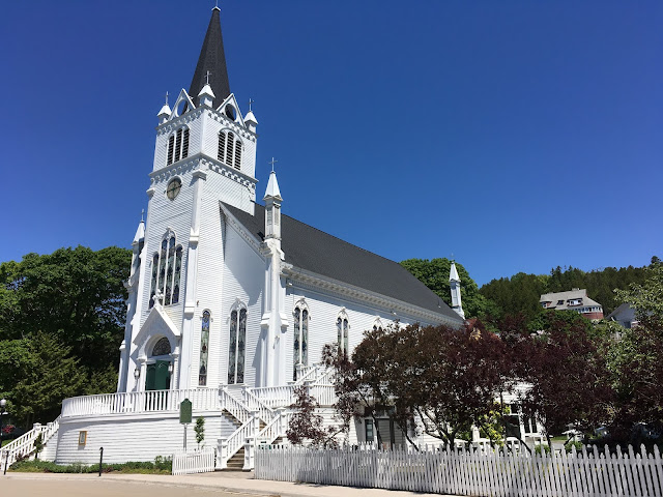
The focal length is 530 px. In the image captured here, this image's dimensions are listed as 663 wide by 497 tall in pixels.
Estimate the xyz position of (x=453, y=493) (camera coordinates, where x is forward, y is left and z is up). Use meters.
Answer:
(13.65, -3.15, -6.34)

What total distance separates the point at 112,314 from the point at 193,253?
17.0 meters

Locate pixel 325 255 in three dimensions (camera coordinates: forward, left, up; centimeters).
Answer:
(3684, 40, -47)

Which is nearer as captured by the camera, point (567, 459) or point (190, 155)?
point (567, 459)

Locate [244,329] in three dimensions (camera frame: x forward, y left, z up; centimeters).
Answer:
(2872, 471, -443)

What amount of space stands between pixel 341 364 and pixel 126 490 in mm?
7397

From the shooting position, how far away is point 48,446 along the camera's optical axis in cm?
2734

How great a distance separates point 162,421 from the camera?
23.4 m

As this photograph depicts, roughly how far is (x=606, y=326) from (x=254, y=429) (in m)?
14.5

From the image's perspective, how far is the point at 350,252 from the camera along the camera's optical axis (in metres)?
42.8

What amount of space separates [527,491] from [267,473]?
882cm

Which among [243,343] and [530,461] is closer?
[530,461]

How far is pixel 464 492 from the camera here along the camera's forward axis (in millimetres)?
13406

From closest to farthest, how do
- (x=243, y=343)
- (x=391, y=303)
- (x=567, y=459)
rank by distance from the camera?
1. (x=567, y=459)
2. (x=243, y=343)
3. (x=391, y=303)

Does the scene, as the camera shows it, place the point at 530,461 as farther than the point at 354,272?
No

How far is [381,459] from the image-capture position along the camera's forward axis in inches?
602

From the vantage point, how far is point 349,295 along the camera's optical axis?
33.5m

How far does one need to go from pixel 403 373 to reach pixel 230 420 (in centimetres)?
1084

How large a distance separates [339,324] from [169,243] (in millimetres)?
11469

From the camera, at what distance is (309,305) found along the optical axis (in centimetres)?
3041

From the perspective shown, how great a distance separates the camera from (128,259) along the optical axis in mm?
42750

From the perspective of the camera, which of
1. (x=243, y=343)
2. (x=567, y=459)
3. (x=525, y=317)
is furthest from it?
(x=243, y=343)

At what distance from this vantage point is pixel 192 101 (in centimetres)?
3488
